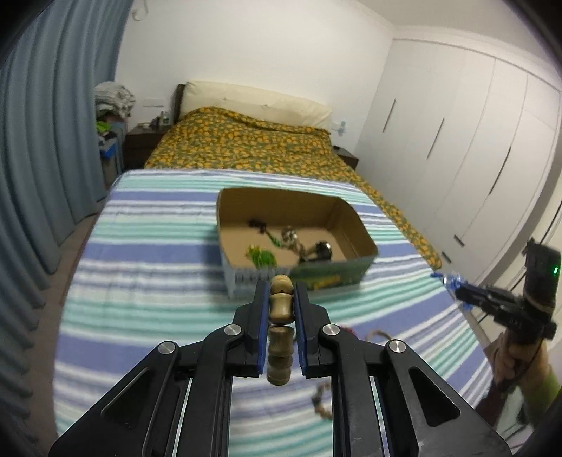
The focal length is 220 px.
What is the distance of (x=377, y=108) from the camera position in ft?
7.611

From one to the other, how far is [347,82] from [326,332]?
291.4 cm

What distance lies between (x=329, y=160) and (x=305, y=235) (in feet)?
5.750

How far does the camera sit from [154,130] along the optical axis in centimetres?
176.6

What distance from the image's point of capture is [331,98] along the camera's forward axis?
222.6 centimetres

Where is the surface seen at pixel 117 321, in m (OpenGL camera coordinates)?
(-0.238, -0.131, -0.233)

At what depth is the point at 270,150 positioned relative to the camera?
183.9 centimetres

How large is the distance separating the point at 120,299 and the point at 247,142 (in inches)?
71.25

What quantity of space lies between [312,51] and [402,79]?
3.751 feet

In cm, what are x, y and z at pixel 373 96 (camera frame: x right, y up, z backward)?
(129.4, 185.5, -232.2)

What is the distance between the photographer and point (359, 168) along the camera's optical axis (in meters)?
2.753

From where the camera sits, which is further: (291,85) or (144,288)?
(291,85)

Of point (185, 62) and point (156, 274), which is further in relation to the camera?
point (185, 62)

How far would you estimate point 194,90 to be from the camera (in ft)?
5.512

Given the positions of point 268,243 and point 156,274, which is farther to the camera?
point 268,243

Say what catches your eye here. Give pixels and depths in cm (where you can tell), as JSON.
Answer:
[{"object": "cardboard box", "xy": [354, 225], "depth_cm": 46.6}, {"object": "wooden bead bracelet", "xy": [280, 309]}, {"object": "striped bedspread", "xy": [140, 267], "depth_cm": 32.0}]

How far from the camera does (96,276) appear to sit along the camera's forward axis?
0.885 ft

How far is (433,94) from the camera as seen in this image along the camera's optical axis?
4.874 feet
